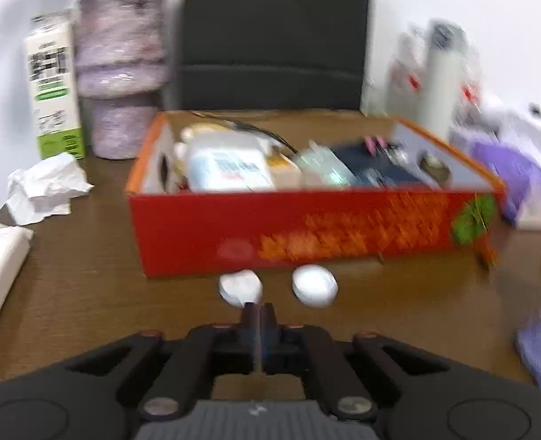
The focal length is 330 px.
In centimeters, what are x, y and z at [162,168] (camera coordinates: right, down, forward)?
(-10.1, -4.8, 29.7)

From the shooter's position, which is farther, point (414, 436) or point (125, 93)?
point (125, 93)

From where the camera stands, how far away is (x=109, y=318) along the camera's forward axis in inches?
7.64

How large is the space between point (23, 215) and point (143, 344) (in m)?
0.293

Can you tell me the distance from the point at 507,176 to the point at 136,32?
0.492 metres

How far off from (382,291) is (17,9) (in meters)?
0.663

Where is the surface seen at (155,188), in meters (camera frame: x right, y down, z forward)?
(-0.089, -0.024, 0.244)

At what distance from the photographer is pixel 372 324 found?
205mm

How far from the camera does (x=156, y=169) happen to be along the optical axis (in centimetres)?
27.0

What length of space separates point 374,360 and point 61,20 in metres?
0.510

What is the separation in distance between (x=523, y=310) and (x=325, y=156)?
230 millimetres

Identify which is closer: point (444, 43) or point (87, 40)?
point (87, 40)

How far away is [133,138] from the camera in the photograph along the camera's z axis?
414 mm

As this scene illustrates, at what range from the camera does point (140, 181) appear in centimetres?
21.0

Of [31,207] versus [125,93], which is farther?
[125,93]

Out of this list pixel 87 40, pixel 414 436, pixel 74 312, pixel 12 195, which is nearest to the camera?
pixel 414 436

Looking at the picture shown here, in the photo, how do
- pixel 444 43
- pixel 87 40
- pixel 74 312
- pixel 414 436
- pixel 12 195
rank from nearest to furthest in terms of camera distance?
pixel 414 436, pixel 74 312, pixel 12 195, pixel 87 40, pixel 444 43

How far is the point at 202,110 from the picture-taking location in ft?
1.341

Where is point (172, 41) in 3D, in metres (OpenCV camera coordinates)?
(-0.128, -0.237, 0.379)

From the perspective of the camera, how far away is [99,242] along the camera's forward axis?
261 mm

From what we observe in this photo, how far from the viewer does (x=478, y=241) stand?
276 mm

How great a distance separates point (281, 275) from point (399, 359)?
16.2 cm

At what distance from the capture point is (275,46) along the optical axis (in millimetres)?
383
